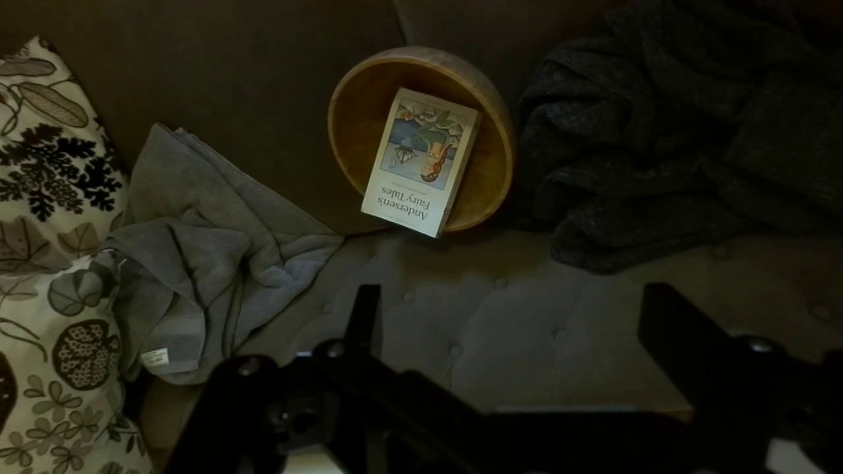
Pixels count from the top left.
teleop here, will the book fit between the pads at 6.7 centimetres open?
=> no
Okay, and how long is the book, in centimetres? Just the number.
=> 19.1
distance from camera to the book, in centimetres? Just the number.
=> 70.9
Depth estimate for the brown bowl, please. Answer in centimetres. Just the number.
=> 72.3
